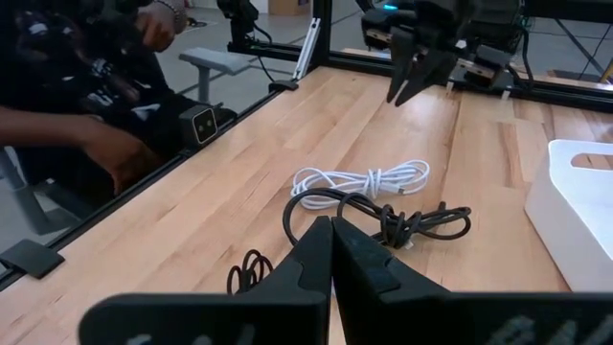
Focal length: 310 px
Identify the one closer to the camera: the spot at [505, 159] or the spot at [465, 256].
the spot at [465, 256]
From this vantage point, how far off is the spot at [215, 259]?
296 mm
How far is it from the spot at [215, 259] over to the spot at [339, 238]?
238 mm
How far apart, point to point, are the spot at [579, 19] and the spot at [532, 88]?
473 mm
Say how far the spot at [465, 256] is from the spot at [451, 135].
250 mm
